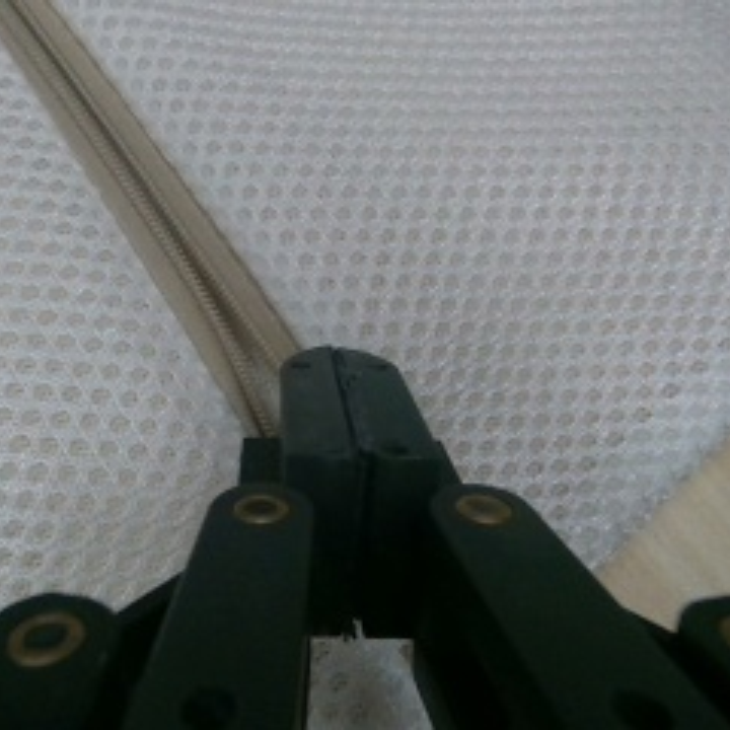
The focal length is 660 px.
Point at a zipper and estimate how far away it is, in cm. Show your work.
Position in the image: (135, 184)
Edges: (118, 222), (183, 181)
Apparent size = sqrt((183 - 118)^2 + (222 - 181)^2) = 77 px
Actual size: about 1.4 cm
Depth = focal length * actual size / apparent size = 660 * 1.4 / 77 = 12.0 cm
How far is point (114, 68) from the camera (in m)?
0.128
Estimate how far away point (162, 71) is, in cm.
12.8
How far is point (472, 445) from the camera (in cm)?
10.6
